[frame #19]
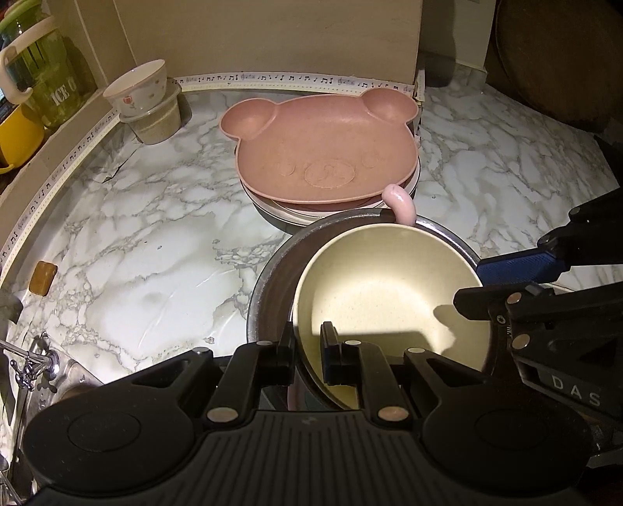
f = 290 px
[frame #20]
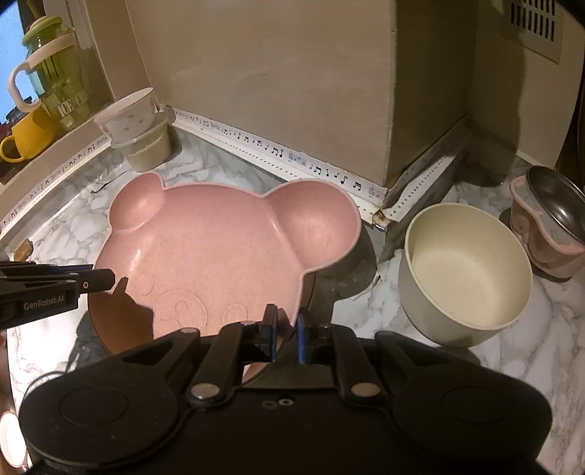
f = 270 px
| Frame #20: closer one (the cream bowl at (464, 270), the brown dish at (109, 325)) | the brown dish |
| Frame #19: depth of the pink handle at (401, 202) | 19.5 centimetres |
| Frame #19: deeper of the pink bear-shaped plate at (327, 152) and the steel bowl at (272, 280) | the pink bear-shaped plate |
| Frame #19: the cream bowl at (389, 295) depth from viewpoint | 17.7 centimetres |
